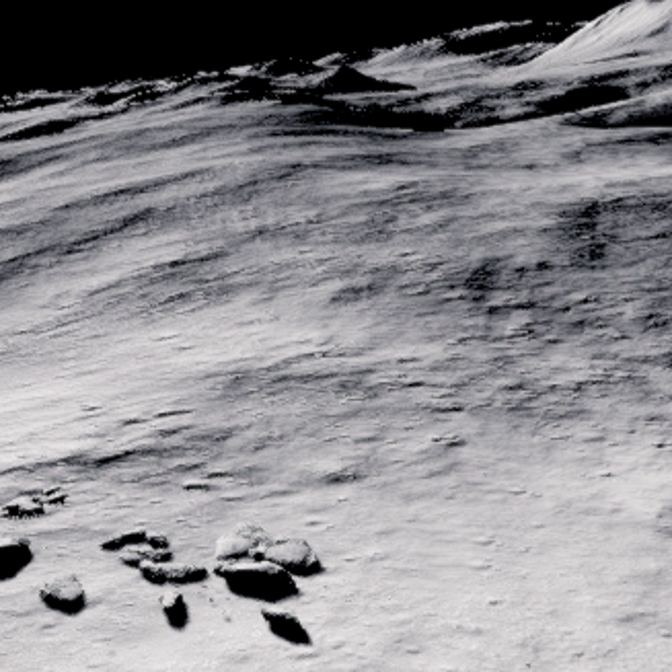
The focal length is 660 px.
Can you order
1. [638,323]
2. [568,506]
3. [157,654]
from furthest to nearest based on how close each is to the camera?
1. [638,323]
2. [568,506]
3. [157,654]

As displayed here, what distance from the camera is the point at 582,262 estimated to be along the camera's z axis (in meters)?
44.3

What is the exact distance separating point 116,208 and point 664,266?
2233 inches

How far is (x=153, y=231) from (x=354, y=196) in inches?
798

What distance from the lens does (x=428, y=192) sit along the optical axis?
66.1 metres

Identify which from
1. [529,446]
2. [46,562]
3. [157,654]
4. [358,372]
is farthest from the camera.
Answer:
[358,372]

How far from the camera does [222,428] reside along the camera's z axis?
2216 cm

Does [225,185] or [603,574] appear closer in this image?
[603,574]

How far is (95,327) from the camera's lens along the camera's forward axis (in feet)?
132

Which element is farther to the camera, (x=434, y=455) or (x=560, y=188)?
(x=560, y=188)

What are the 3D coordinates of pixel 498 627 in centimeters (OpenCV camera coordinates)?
(274, 514, 1219)

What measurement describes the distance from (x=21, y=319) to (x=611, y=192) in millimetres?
48611

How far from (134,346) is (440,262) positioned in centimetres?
2158

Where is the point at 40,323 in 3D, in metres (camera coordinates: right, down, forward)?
(-20.75, -0.92, 43.21)

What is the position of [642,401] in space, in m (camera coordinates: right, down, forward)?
(10.74, 2.42, 26.39)

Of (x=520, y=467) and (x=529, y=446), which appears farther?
(x=529, y=446)

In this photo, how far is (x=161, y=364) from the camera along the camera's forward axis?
98.6ft

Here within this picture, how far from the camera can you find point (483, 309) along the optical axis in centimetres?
3744

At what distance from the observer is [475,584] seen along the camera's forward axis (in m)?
13.7

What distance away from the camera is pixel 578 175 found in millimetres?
80725

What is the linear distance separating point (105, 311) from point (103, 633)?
35.3 m

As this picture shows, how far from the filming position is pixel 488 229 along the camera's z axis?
52.2m

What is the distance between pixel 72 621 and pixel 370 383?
55.1 ft
